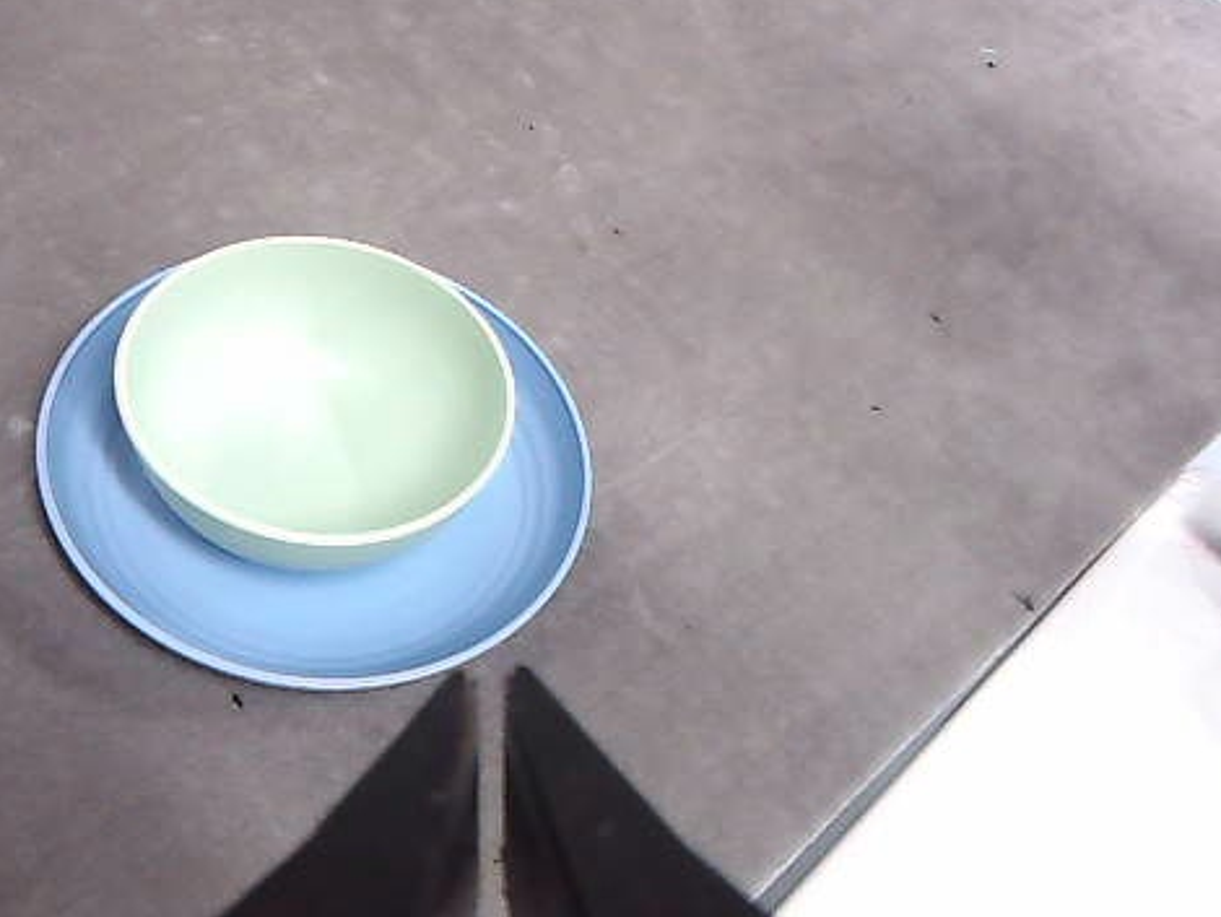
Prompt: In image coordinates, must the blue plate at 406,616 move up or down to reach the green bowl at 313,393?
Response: Up.

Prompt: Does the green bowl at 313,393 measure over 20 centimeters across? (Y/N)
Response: N.

